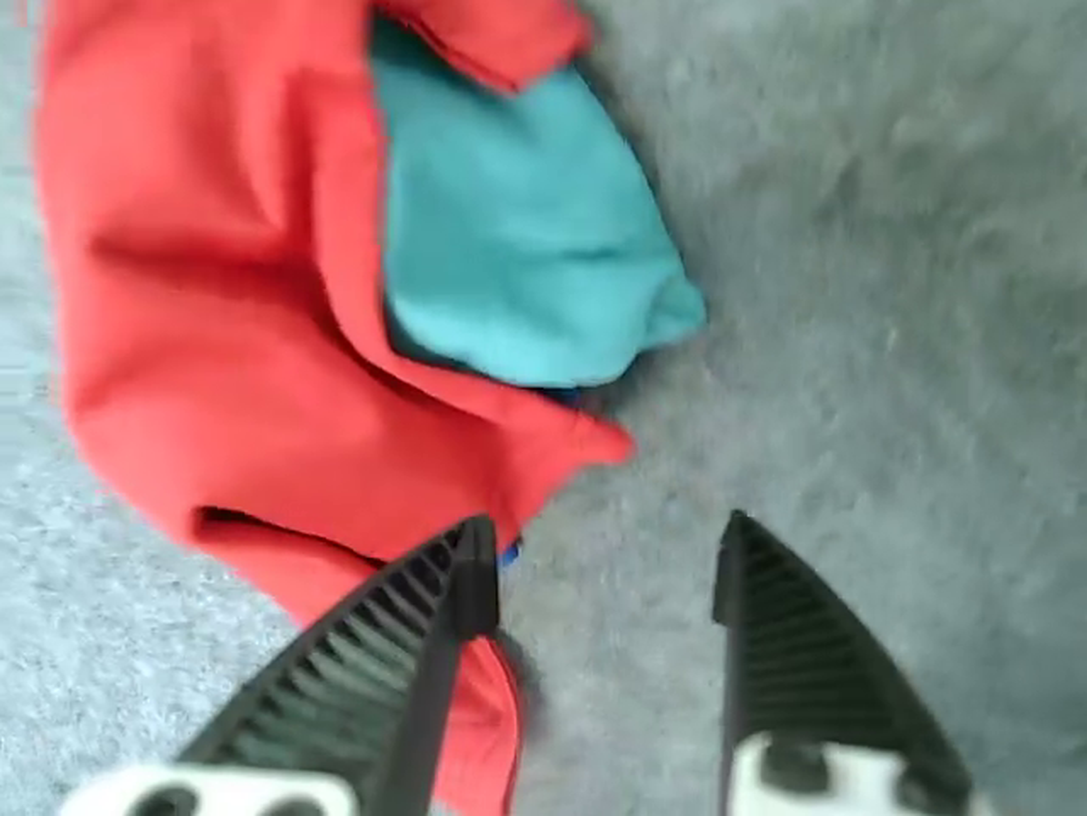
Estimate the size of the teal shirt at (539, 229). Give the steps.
Real span ≈ 8.2 cm
Opposite edges: (531, 85), (549, 387)
Span in the image = √((549 − 531)² + (387 − 85)²) = 303 px
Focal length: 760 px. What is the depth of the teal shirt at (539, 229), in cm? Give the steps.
Depth = focal length × real span ÷ span in the image = 760 × 8.2 ÷ 303 = 20.6 cm
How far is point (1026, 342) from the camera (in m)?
0.22
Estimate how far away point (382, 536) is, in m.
0.19
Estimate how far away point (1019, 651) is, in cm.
22.8
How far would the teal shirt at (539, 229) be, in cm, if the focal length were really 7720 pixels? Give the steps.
Depth = focal length × real span ÷ span in the image = 7720 × 8.2 ÷ 303 = 208.9 cm
